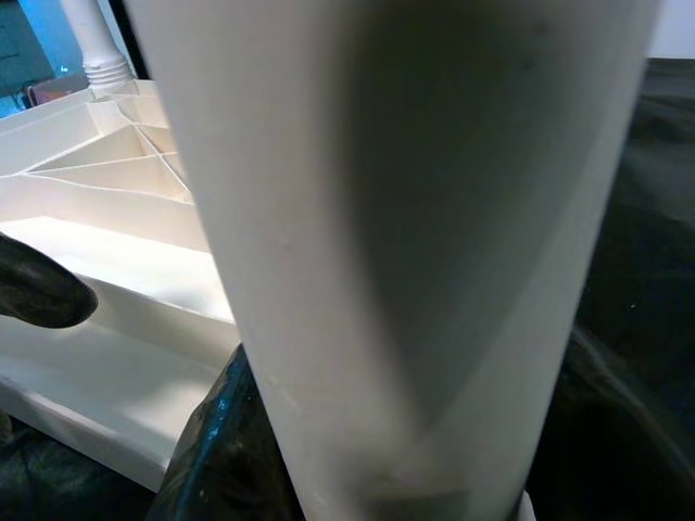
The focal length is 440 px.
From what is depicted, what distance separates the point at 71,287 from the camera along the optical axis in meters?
0.14

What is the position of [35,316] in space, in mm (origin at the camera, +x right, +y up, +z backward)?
(-100, -20, -140)

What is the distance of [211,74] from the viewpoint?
0.05 m

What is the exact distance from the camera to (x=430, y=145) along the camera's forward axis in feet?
0.14

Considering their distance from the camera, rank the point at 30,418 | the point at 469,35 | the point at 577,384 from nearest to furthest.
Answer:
the point at 469,35 → the point at 577,384 → the point at 30,418

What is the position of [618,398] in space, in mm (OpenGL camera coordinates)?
(35, -19, -57)

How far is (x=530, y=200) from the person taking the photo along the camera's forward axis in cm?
4.9

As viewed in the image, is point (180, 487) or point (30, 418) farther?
point (30, 418)

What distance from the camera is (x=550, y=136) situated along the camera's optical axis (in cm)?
4.7

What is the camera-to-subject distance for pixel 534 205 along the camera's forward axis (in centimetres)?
5.0

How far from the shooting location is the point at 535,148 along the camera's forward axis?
1.83 inches

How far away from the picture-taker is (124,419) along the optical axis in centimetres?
16.4

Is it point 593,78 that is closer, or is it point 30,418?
point 593,78

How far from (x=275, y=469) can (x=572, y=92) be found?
0.193 feet

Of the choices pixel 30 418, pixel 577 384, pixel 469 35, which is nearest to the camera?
pixel 469 35

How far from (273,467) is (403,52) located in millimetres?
54

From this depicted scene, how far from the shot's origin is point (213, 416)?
6.0 centimetres

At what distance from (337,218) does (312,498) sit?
0.04 metres

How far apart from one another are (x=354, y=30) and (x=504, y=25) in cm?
1.4

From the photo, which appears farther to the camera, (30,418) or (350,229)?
(30,418)

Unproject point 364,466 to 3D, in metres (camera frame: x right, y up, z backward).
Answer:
(0.002, -0.027, -0.055)

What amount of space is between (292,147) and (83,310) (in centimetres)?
13.5
